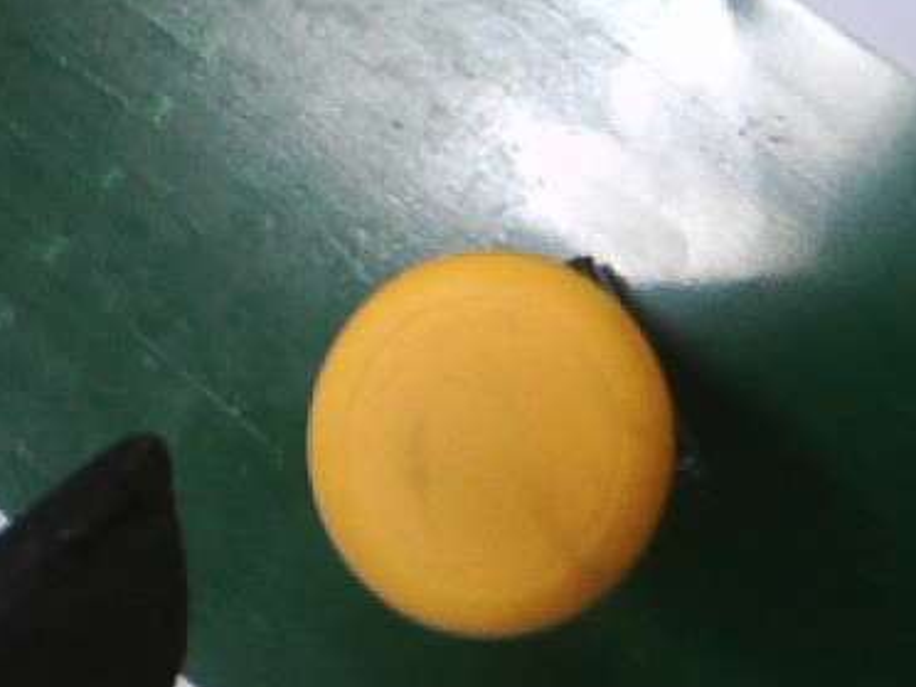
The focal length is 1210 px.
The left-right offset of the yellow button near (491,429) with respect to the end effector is 1.2 cm to the left.
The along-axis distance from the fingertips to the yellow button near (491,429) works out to 1.1 cm.
